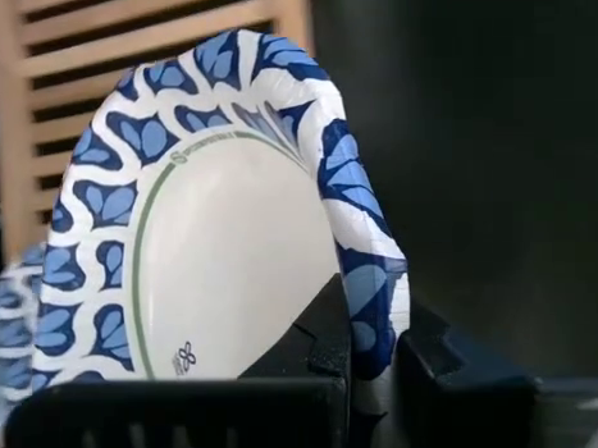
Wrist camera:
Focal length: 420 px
I'd like the distance from the camera to pixel <215, 73>. Roughly is fine.
5 in.
depth of pixel <590, 30>
Options: 19 in | 9 in
9 in
What's the distance from my viewpoint to pixel <190, 192>?
Options: 1 in | 3 in | 6 in
6 in
Between pixel <593, 165> and pixel <190, 192>, how far is it?
Options: 15 in | 9 in
9 in
